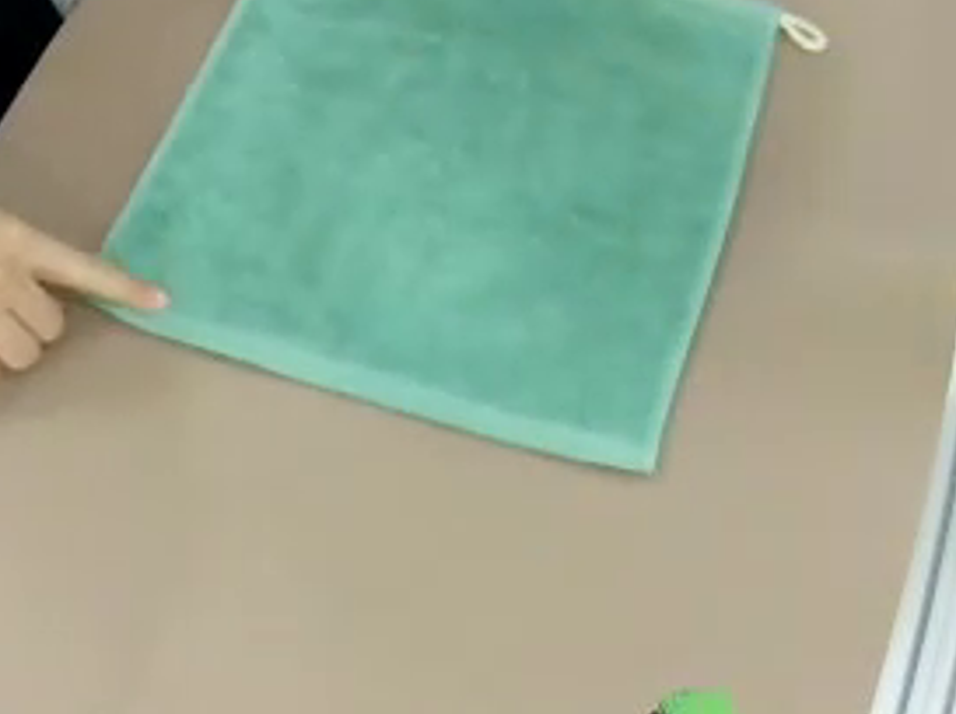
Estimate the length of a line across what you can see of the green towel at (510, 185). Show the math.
Real size ~ 33.6 cm
Edges: (192, 89), (718, 249)
Size in the image = sqrt((718 - 192)**2 + (249 - 89)**2) = 550 px
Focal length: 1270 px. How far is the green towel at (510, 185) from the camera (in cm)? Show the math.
Depth = focal length * real size / size in the image = 1270 * 33.6 / 550 = 77.6 cm
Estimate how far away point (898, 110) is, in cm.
71.4
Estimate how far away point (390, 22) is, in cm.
78.8
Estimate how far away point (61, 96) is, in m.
0.80
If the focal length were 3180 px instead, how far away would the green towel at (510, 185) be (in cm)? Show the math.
Depth = focal length * real size / size in the image = 3180 * 33.6 / 550 = 194.3 cm
